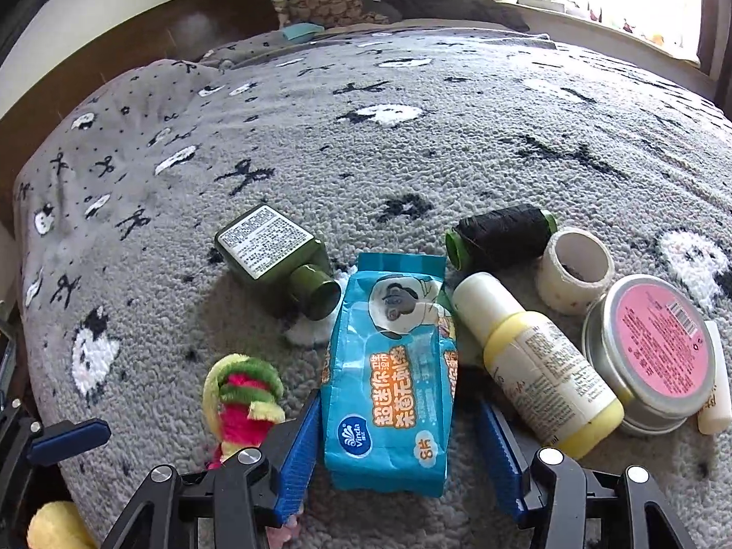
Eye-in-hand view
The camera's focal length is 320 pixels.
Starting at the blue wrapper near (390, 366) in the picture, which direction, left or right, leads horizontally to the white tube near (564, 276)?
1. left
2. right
2. right
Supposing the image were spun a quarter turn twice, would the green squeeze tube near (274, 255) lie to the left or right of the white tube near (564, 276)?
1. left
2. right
2. right
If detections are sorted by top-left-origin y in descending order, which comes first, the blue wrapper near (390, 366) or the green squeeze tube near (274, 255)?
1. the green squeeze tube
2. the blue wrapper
2. the blue wrapper
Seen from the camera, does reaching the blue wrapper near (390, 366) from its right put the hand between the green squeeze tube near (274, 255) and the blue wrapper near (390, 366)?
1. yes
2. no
2. no
